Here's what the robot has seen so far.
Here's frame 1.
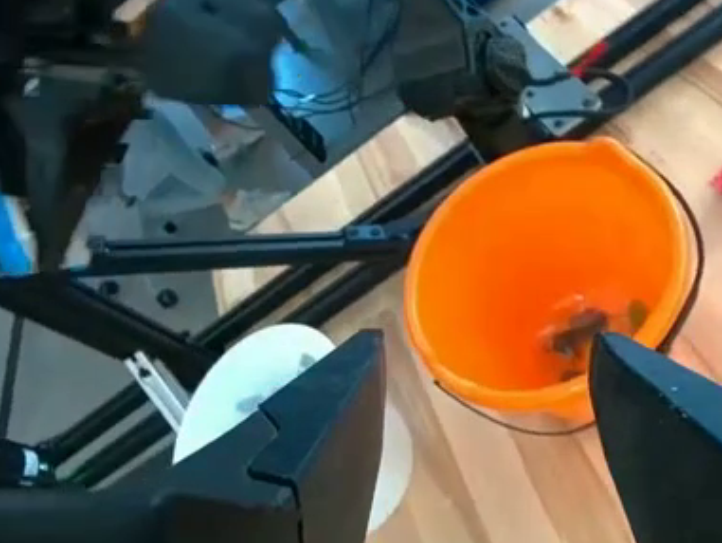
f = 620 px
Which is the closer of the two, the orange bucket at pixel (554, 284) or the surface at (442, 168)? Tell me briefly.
The orange bucket at pixel (554, 284) is the nearer one.
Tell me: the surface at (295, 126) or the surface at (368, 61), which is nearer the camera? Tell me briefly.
The surface at (295, 126) sits closer.
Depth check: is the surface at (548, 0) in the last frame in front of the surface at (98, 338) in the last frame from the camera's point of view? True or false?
false
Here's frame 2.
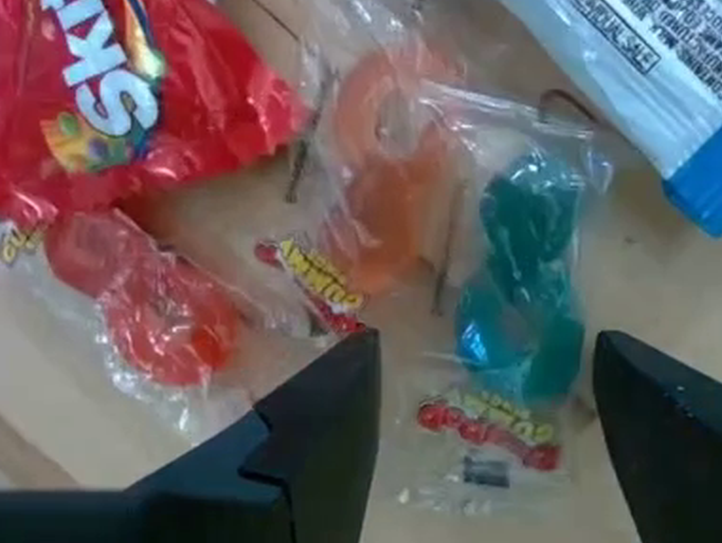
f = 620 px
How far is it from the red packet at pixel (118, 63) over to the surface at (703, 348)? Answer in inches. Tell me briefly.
Somewhere around 4.4 inches.
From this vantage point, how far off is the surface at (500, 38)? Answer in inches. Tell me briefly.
Around 4.1 inches.
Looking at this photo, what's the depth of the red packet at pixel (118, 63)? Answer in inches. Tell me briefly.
The camera is 4.4 inches from the red packet at pixel (118, 63).
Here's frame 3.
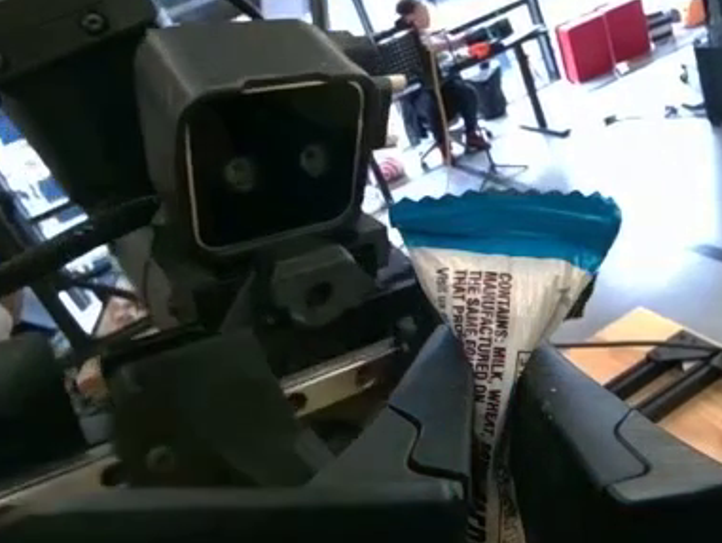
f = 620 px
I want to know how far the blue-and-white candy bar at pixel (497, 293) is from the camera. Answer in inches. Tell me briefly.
The camera is 3.5 inches from the blue-and-white candy bar at pixel (497, 293).
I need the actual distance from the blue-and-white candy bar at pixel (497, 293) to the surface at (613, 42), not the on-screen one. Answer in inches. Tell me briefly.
About 212.0 inches apart.
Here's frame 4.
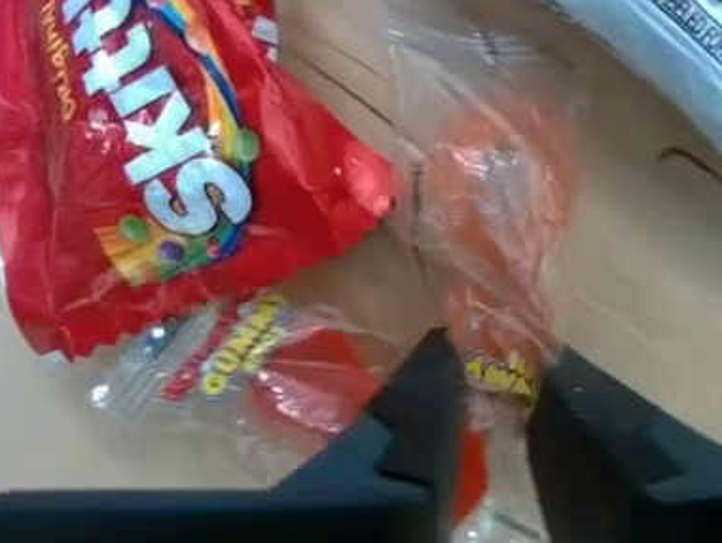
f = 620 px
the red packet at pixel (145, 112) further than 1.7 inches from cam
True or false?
true
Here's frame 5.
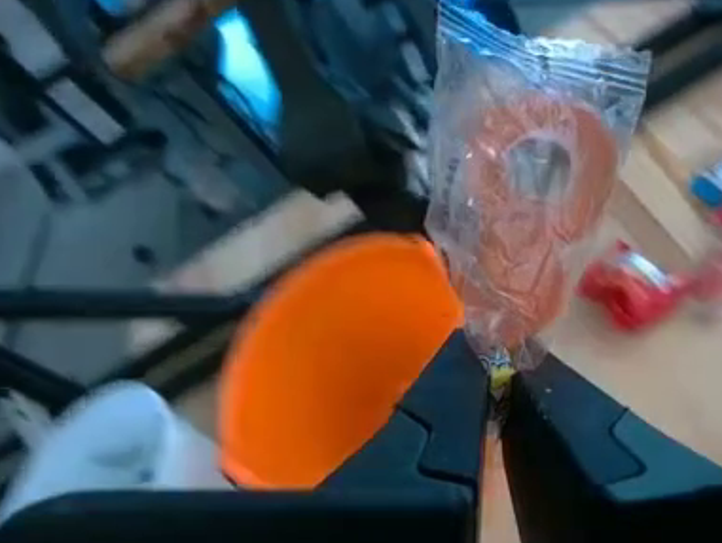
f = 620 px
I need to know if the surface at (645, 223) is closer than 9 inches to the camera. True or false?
false
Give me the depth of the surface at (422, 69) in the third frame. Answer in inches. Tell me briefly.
It's about 170.7 inches away.
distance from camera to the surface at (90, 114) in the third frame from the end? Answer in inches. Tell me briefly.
Estimated at 7.2 inches.
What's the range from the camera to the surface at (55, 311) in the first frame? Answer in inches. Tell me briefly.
It's about 19.9 inches away.
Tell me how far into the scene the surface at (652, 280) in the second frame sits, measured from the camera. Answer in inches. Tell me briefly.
4.0 inches.
